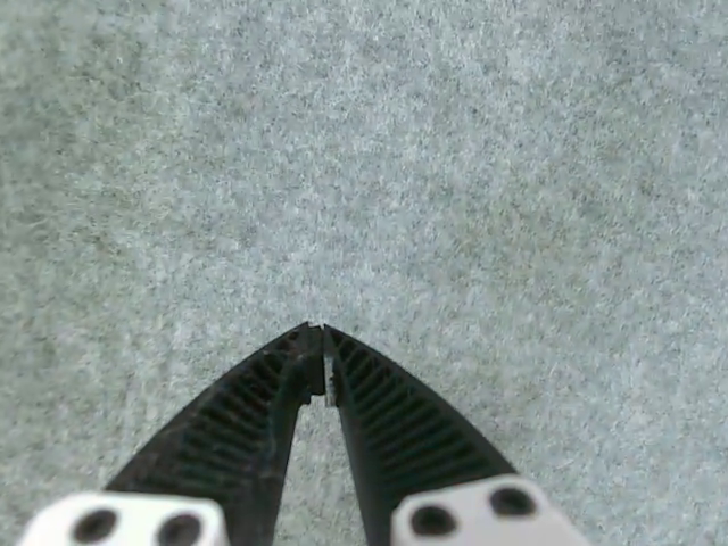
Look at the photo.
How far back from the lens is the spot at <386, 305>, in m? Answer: 0.215 meters
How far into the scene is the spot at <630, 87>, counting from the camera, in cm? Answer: 21.8 centimeters
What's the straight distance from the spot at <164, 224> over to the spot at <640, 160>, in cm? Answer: 19.9 centimeters
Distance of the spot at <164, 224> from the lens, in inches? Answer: 7.6 inches
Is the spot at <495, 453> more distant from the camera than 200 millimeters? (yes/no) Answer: no
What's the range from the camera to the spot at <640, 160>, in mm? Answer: 224 millimeters
